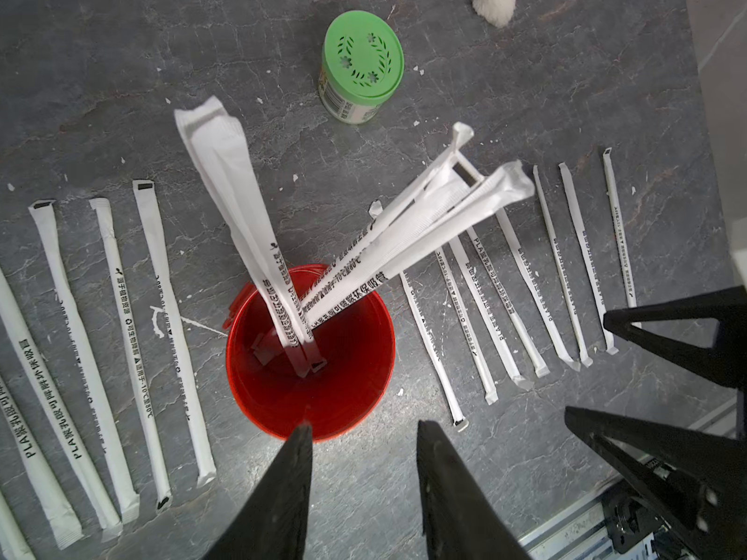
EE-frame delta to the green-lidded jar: Left: 0 cm, then up: 10 cm, then forward: 23 cm
